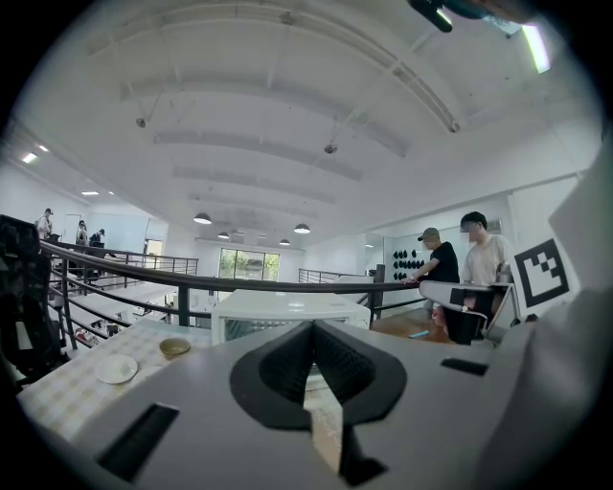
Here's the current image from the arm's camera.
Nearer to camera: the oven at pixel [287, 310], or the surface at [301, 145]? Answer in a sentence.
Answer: Comparing how far the oven at pixel [287, 310] and the surface at [301, 145] are from the camera, the nearer is the oven at pixel [287, 310].
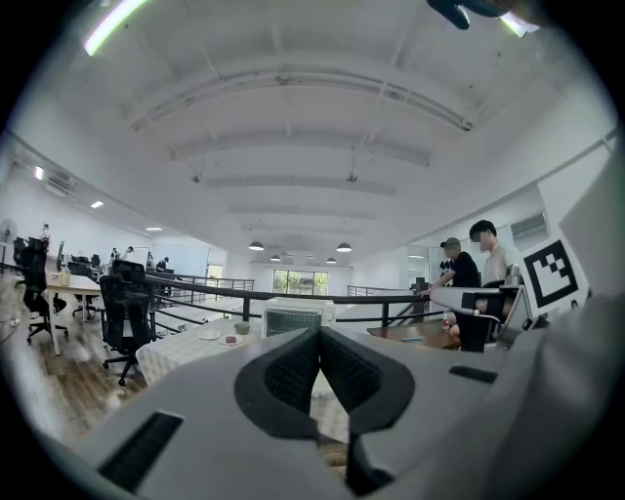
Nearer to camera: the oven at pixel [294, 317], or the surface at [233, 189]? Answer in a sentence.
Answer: Comparing how far the oven at pixel [294, 317] and the surface at [233, 189] are from the camera, the nearer is the oven at pixel [294, 317].
